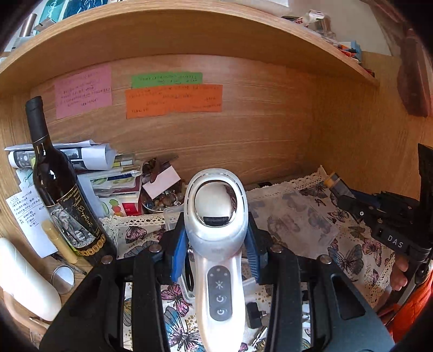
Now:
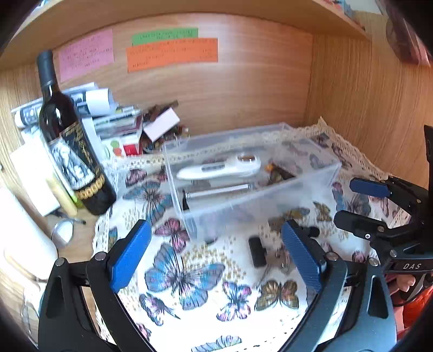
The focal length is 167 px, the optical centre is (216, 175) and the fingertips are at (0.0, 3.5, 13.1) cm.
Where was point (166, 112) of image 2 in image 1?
[167, 170]
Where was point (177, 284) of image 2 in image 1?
[183, 342]
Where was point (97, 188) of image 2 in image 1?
[98, 248]
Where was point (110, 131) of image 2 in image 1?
[109, 192]
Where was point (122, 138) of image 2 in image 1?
[121, 197]
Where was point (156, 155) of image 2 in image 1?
[156, 215]
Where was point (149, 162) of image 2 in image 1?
[149, 221]
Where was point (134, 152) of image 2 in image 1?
[133, 211]
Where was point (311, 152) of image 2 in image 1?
[309, 205]
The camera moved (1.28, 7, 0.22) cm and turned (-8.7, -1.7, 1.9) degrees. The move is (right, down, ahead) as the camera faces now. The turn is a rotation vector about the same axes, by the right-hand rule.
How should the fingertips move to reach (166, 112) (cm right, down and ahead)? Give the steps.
Match in image 1: (167, 170)
Lens distortion: too large to triangulate
Depth ≈ 30.3 cm
Right of the camera ≈ -9.9 cm
Down from the camera ≈ -12.4 cm
From the fingertips = (right, down, depth) − fingertips = (-9.9, -12.4, 30.3) − (0.0, 3.5, 13.1) = (-9.9, -15.9, 17.2) cm
Is that point where the fingertips would close? no
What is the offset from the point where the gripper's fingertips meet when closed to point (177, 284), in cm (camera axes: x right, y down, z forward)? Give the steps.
Match in image 1: (183, 342)
Lens distortion: too large to triangulate
Depth ≈ 16.0 cm
Right of the camera ≈ -4.5 cm
Down from the camera ≈ 12.7 cm
From the fingertips = (right, down, depth) − fingertips = (-4.5, 12.7, 16.0) − (0.0, 3.5, 13.1) = (-4.5, 9.2, 2.9) cm
Is that point where the fingertips would close? no
